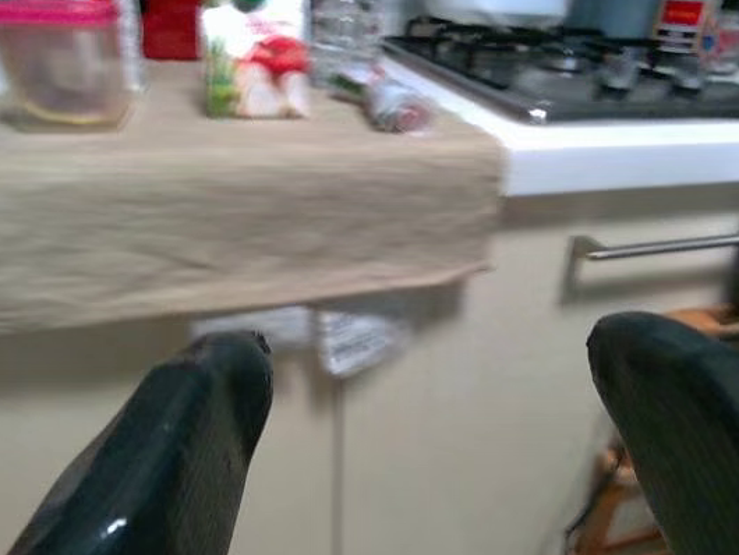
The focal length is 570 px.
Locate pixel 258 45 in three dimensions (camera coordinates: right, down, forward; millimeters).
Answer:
(-70, -146, 359)

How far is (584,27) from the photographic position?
0.764 m

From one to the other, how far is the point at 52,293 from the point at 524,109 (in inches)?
13.84

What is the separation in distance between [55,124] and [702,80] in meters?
0.560

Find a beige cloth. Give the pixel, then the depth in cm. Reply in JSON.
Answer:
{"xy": [219, 211], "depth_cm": 31.4}

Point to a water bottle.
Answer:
[347, 9]

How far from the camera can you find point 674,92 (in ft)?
1.667

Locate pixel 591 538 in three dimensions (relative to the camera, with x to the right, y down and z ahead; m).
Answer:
(0.243, 0.287, 0.605)

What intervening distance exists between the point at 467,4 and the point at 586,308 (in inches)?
15.77

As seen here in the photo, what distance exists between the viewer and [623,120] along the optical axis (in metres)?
0.461

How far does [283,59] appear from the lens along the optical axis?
14.40 inches

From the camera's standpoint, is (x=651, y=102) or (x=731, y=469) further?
(x=651, y=102)

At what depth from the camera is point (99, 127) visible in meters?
0.341

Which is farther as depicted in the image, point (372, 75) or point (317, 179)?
point (372, 75)

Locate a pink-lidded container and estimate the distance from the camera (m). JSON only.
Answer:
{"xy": [56, 63], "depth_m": 0.312}

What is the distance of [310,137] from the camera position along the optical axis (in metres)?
0.363

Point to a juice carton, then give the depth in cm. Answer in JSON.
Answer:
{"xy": [255, 29], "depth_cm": 35.6}

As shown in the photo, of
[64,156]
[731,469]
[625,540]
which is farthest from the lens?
[625,540]

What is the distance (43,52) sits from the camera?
1.010ft

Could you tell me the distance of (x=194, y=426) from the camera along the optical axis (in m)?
0.068

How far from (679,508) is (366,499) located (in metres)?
0.486

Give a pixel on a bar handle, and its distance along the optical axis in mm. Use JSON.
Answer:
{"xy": [672, 243], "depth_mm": 444}
